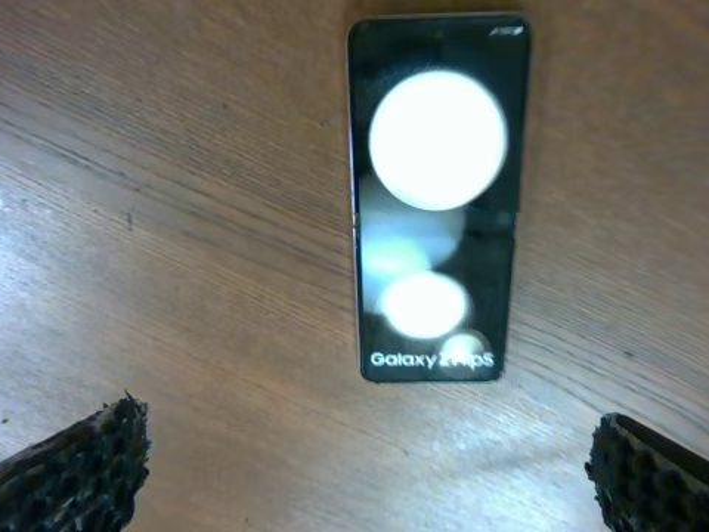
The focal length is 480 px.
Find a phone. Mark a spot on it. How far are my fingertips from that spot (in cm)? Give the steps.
Where the fingertips would meet: at (374, 436), depth ≈ 9.5 cm
Phone: at (439, 67), depth ≈ 18.6 cm
Ahead = object depth − fingertip depth = 18.6 − 9.5 = 9.1 cm
Right of the fingertips ≈ 2.4 cm
Down from the fingertips ≈ -11.1 cm
Distance = √(ahead² + right² + down²) = √(9.1² + 2.4² + (-11.1)²) = 14.6 cm
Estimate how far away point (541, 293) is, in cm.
22.5
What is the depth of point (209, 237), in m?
0.224
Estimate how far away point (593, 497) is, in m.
0.266
